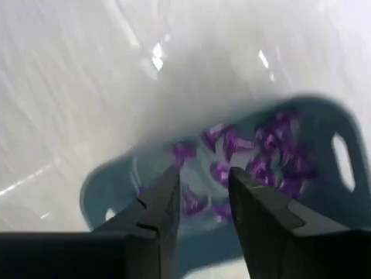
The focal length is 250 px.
In this picture, how far from the camera is the surface at (279, 125)?
Answer:
Around 177 mm.
what depth is the surface at (143, 105) at
Answer:
About 187 mm.
From where this photo was taken, how far away is the blue bin at pixel (342, 202)?
Answer:
The depth is 149 mm.
Say how far the surface at (298, 153) is from the blue bin at pixel (342, 202).
Answer:
It comes to 42 mm.
What is the depth value of the surface at (134, 122)?
Answer:
It's roughly 192 mm from the lens.
How much larger is the depth of the surface at (100, 108) than that of the surface at (266, 24)?
Answer:
26 mm behind.
What's the distance to the surface at (298, 153) from the camera position?
Answer:
177 mm.
